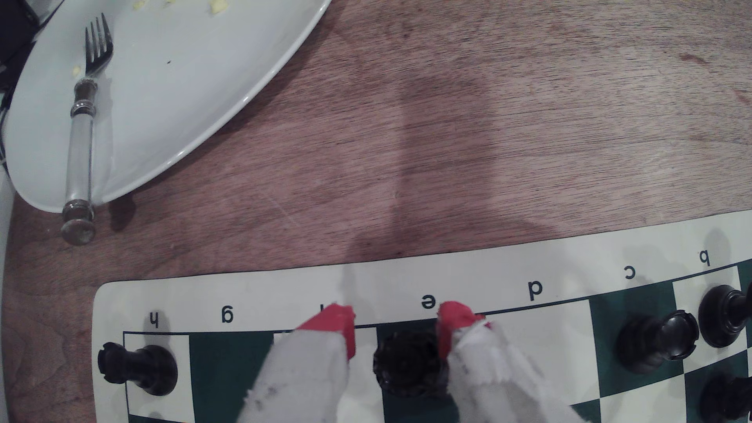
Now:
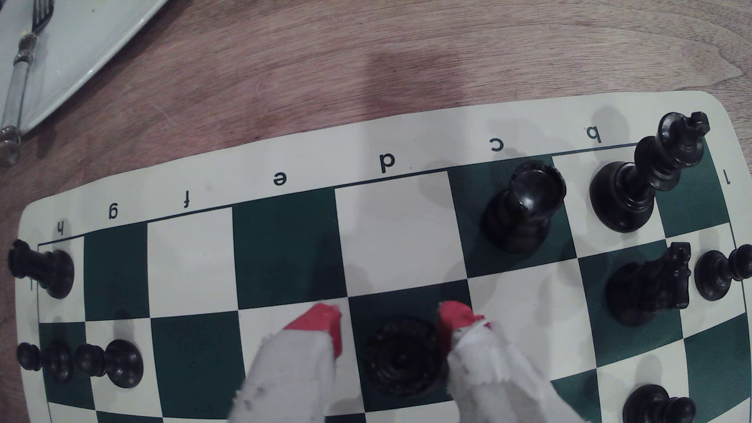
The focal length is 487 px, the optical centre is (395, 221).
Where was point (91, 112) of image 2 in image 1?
[182, 190]
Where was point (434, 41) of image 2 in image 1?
[572, 157]
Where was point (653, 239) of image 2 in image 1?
[738, 351]
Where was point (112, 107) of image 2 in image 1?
[211, 189]
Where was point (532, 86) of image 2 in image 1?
[658, 209]
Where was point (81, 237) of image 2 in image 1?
[185, 336]
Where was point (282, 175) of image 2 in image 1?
[431, 298]
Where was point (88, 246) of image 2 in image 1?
[195, 347]
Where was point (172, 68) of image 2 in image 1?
[285, 155]
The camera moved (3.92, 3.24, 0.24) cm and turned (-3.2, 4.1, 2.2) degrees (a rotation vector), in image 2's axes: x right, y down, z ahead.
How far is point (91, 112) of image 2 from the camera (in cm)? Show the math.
Same point in image 1: (182, 190)
Lens distortion: too large to triangulate
Depth by eye ≈ 18.1 cm
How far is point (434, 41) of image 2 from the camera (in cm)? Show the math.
Same point in image 1: (572, 157)
Lens distortion: too large to triangulate
Depth by eye ≈ 17.4 cm
